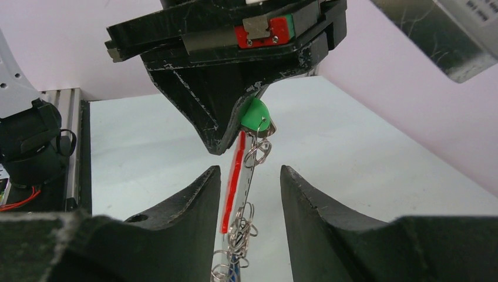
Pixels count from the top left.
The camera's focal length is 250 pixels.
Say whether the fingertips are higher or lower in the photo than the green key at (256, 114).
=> Lower.
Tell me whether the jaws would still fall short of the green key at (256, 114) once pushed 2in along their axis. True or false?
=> False.
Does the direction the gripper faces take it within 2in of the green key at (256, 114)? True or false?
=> True.
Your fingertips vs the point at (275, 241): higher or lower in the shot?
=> Higher.
